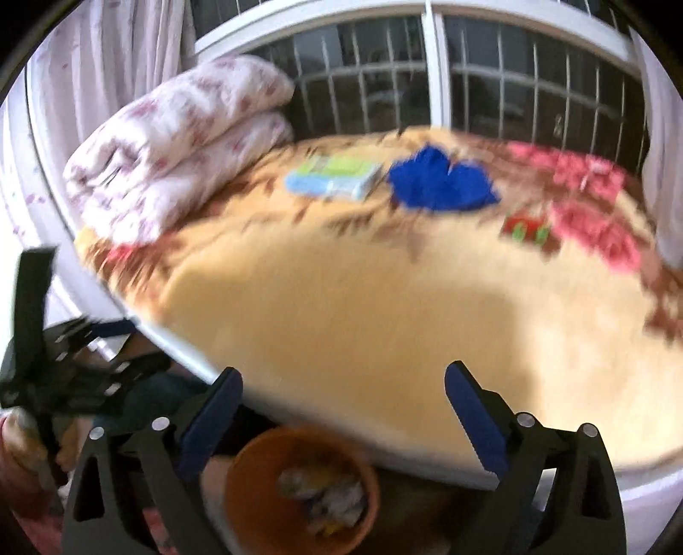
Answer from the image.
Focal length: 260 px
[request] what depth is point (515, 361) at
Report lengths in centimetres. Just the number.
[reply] 15.3
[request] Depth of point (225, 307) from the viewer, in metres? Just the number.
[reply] 0.236
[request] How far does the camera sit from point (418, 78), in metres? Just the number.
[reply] 0.558
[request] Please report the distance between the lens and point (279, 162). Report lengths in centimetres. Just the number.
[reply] 53.5
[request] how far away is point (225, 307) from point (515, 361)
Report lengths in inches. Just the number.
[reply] 10.0
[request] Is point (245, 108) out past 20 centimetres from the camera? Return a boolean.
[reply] true
